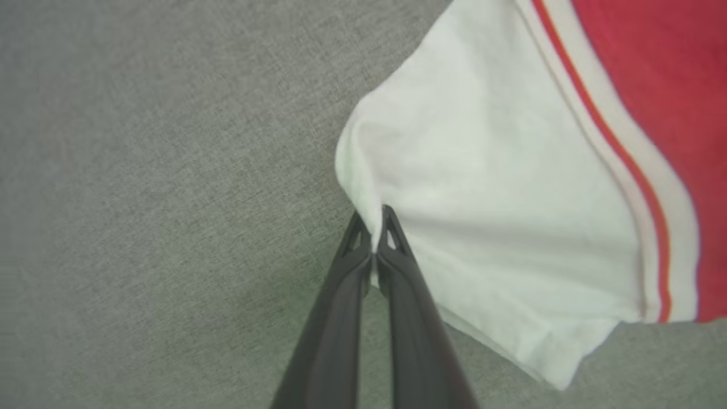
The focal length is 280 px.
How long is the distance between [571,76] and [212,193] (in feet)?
0.499

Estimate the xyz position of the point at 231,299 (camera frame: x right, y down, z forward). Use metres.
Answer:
(-0.057, 0.045, 0.120)

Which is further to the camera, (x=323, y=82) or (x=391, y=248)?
(x=323, y=82)

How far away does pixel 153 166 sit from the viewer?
12.1 centimetres

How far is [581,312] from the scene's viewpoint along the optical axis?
0.109 meters

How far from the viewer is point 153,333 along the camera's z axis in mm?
126

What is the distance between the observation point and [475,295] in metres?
0.111

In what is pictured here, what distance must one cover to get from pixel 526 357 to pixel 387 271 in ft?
0.264

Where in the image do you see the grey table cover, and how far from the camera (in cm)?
(142, 171), 12.2 cm

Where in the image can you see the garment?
(500, 205)

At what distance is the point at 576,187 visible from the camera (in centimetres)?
10.5

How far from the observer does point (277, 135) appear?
0.373 ft

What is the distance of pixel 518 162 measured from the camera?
0.351 feet

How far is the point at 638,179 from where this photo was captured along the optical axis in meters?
0.102

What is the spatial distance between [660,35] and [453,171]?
94mm

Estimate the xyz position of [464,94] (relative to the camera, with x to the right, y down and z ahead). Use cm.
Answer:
(4.0, -4.0, 10.7)

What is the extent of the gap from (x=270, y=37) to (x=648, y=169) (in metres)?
0.158
